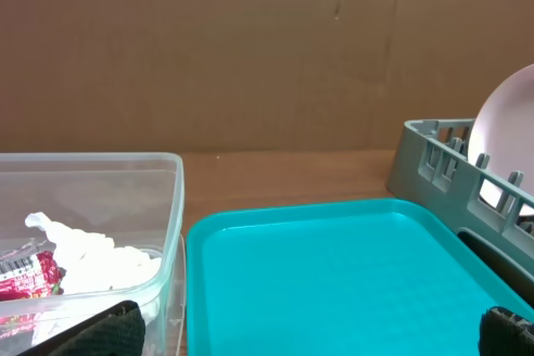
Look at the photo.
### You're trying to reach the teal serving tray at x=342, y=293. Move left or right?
right

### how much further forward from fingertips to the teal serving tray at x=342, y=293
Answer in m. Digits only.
0.189

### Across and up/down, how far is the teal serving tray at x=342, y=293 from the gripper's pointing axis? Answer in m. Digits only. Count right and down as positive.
[0.027, 0.157]

